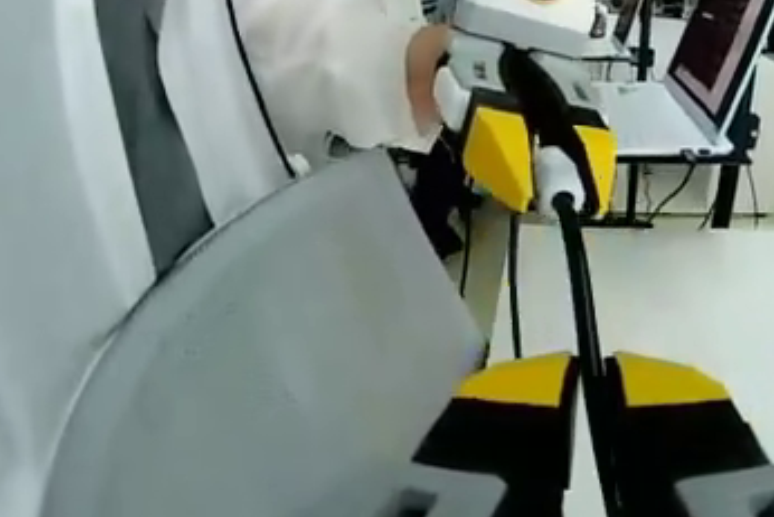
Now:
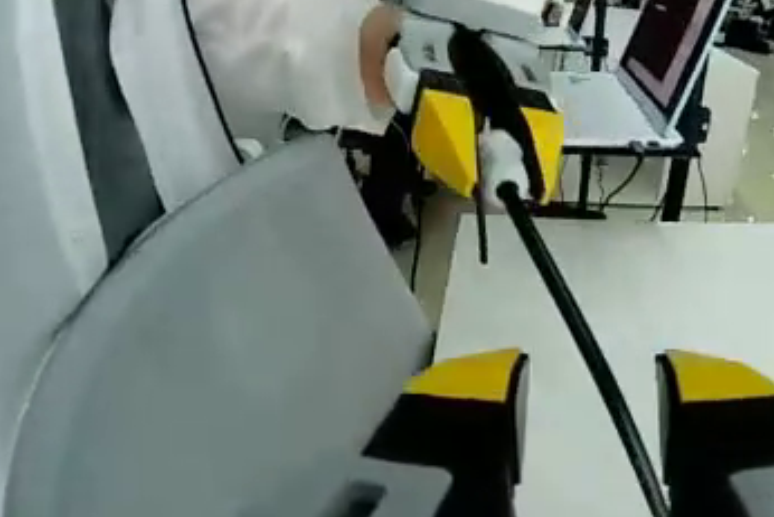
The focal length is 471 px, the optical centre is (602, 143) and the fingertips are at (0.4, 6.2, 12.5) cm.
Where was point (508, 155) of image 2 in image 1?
[562, 169]
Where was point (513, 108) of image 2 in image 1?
[566, 126]
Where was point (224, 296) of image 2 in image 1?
[274, 308]
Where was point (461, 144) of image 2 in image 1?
[517, 161]
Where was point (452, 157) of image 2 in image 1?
[507, 174]
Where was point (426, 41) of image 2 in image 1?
[476, 60]
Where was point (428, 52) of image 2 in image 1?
[478, 71]
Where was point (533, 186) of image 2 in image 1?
[589, 201]
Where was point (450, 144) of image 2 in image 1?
[505, 161]
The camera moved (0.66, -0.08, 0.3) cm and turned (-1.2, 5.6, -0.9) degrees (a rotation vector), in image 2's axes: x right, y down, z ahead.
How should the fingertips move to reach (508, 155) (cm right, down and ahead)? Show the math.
Same point in image 1: (562, 169)
Lens distortion: small
Corrected for the turn = (562, 169) rotated by (1.2, -5.6, 0.9) degrees = (515, 158)
Parallax in x = 515 - 508 = 7 px, too small to triangulate
Depth by eye ≈ 20.1 cm
Right of the camera = (x - centre x) · depth / focal length = (508 - 602) · 20.1 / 471 = -4.0 cm
Down from the camera = (y - centre y) · depth / focal length = (155 - 143) · 20.1 / 471 = 0.5 cm
Offset = (right, down, depth) - fingertips = (-4.0, 0.5, 20.1) - (0.4, 6.2, 12.5) = (-4.4, -5.7, 7.6) cm
Would closing now pinch that exact spot? no
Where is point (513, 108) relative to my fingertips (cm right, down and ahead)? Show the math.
Same point in image 1: (566, 126)
Lens distortion: small
Corrected for the turn = (566, 126) rotated by (1.2, -5.6, 0.9) degrees = (519, 115)
Parallax in y = 115 - 108 = 7 px, too small to triangulate
Depth by eye ≈ 22.4 cm
Right of the camera = (x - centre x) · depth / focal length = (513 - 602) · 22.4 / 471 = -4.2 cm
Down from the camera = (y - centre y) · depth / focal length = (108 - 143) · 22.4 / 471 = -1.7 cm
Offset = (right, down, depth) - fingertips = (-4.2, -1.7, 22.4) - (0.4, 6.2, 12.5) = (-4.6, -7.9, 9.9) cm
Would closing now pinch that exact spot? no
